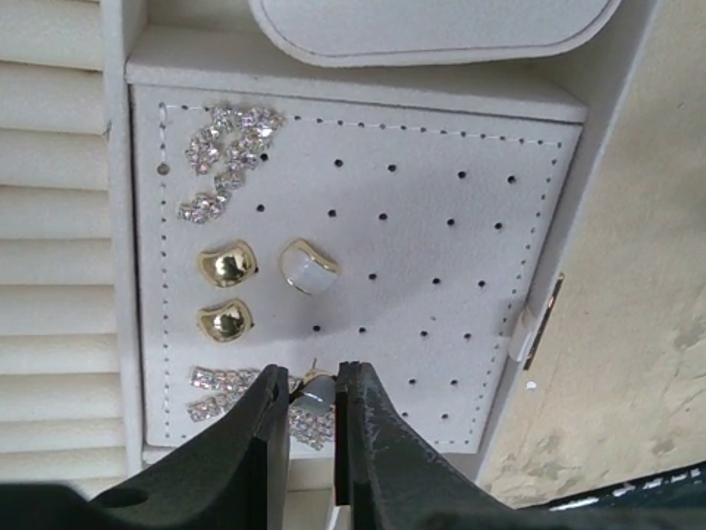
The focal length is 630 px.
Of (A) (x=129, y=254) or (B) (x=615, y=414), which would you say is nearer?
(A) (x=129, y=254)

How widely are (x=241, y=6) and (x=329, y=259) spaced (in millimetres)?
63

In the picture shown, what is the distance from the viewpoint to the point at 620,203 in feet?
0.823

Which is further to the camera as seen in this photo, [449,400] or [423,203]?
[449,400]

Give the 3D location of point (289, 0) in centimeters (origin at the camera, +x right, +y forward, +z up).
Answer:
(-1.1, 11.0, 4.6)

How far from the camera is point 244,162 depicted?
0.133m

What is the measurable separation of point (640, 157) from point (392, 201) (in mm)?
143

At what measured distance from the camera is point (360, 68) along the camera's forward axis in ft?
0.426

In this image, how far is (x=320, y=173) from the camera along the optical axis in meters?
0.138

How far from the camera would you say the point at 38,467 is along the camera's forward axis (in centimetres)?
17.7

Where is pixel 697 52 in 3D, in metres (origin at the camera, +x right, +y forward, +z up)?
(0.122, 0.221, 0.075)

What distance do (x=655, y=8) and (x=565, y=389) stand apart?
220 mm

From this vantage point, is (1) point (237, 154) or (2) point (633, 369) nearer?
(1) point (237, 154)

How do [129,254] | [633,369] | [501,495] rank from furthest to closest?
1. [501,495]
2. [633,369]
3. [129,254]

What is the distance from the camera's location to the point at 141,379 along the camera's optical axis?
163 millimetres

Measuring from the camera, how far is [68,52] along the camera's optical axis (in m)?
0.123

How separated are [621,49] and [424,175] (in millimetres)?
47

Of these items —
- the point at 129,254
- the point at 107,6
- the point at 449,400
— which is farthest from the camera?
the point at 449,400

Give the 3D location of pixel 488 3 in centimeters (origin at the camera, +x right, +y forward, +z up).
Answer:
(2.5, 11.6, 4.8)

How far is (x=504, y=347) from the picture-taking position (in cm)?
16.9

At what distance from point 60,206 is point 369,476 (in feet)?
0.321

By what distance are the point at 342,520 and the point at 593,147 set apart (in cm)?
14.2

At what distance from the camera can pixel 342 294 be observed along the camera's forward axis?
0.156 m
